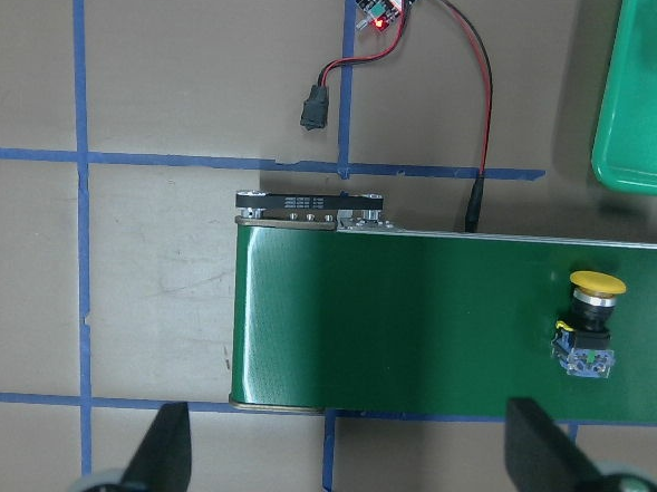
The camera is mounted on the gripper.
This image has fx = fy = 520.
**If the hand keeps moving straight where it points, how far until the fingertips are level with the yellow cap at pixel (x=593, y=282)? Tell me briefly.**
Something like 0.243 meters.

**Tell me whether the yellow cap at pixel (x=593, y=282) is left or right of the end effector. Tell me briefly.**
Should be right.

